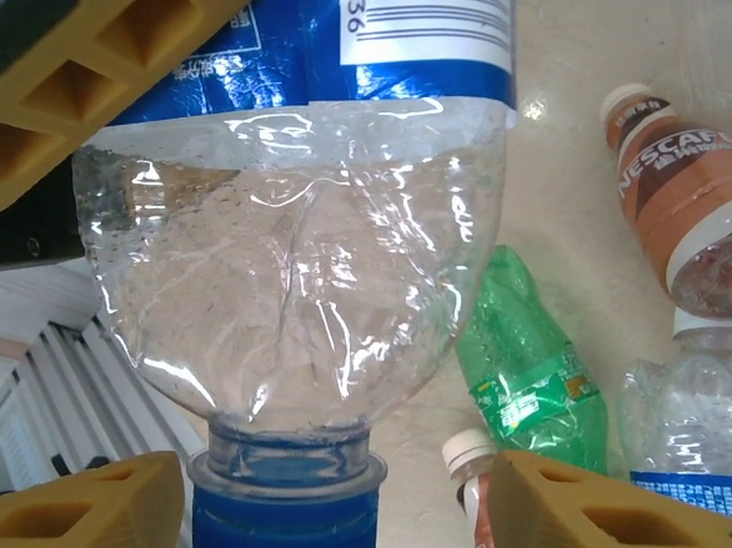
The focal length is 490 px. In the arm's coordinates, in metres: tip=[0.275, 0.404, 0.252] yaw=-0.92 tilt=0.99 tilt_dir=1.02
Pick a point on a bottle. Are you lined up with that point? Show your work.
Bottle: pixel (537, 396)
Where the gripper would land if lowered straight down: (336, 473)
Error right in the image ≈ 0.018 m
Error up in the image ≈ 0.049 m
Image right, in the arm's axes = (cos(yaw), sin(yaw)) = (cos(-0.92), sin(-0.92)) = (0.606, -0.796)
Image up, in the arm's axes = (-sin(yaw), cos(yaw)) = (0.796, 0.606)
Move = error right * image right + error up * image up = 0.018 * (0.606, -0.796) + 0.049 * (0.796, 0.606) = (0.050, 0.015) m
Goal = tip + move = (0.275, 0.404) + (0.050, 0.015) = (0.325, 0.419) m
Distance to move = sqrt(0.050^2 + 0.015^2) = 0.052 m
Lined up (within 0.02 m)? 0.052 >= 0.02, so no
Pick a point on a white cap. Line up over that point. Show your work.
White cap: pixel (474, 443)
Where the gripper would land if lowered straight down: (336, 473)
Error right in the image ≈ -0.024 m, ignoring height (the point only appears right of the landing spot because of the viewpoint)
Error up in the image ≈ 0.032 m
Image right, in the arm's axes = (cos(yaw), sin(yaw)) = (cos(-0.92), sin(-0.92)) = (0.606, -0.796)
Image up, in the arm's axes = (-sin(yaw), cos(yaw)) = (0.796, 0.606)
Move = error right * image right + error up * image up = -0.024 * (0.606, -0.796) + 0.032 * (0.796, 0.606) = (0.011, 0.038) m
Goal = tip + move = (0.275, 0.404) + (0.011, 0.038) = (0.286, 0.442) m
Distance to move = sqrt(0.011^2 + 0.038^2) = 0.040 m
Lined up to begin with (within 0.02 m)? 0.040 >= 0.02, so no
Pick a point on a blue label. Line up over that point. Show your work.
Blue label: pixel (287, 53)
Where the gripper would land if lowered straight down: (336, 473)
Error right in the image ≈ 0.023 m, ignoring height (the point only appears left of the landing spot because of the viewpoint)
Error up in the image ≈ 0.044 m
Image right, in the arm's axes = (cos(yaw), sin(yaw)) = (cos(-0.92), sin(-0.92)) = (0.606, -0.796)
Image up, in the arm's axes = (-sin(yaw), cos(yaw)) = (0.796, 0.606)
Move = error right * image right + error up * image up = 0.023 * (0.606, -0.796) + 0.044 * (0.796, 0.606) = (0.049, 0.008) m
Goal = tip + move = (0.275, 0.404) + (0.049, 0.008) = (0.324, 0.412) m
Distance to move = sqrt(0.049^2 + 0.008^2) = 0.050 m
Lined up to begin with (within 0.02 m)? 0.050 >= 0.02, so no
